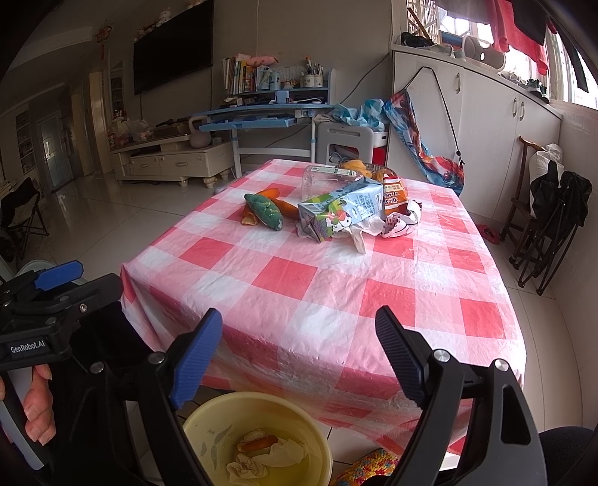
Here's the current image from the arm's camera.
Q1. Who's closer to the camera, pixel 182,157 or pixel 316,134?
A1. pixel 316,134

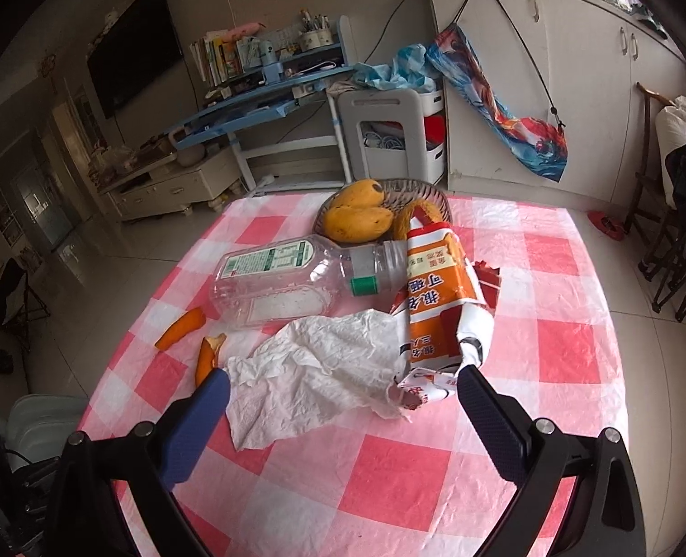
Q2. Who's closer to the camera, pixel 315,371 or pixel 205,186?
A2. pixel 315,371

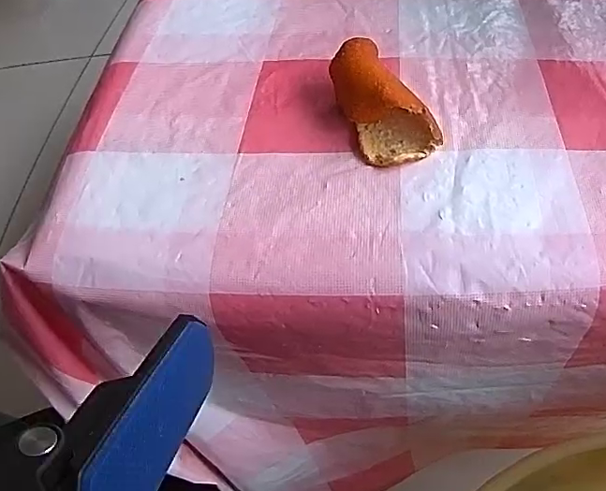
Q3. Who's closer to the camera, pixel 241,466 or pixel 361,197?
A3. pixel 361,197

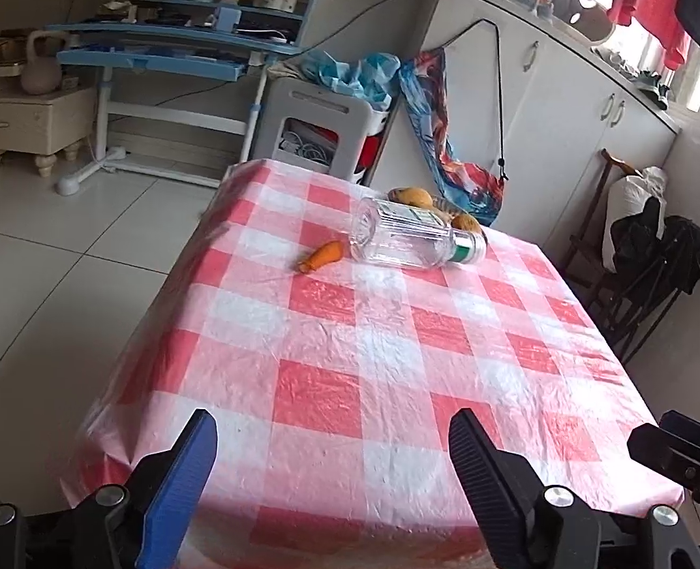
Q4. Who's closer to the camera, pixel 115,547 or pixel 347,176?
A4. pixel 115,547

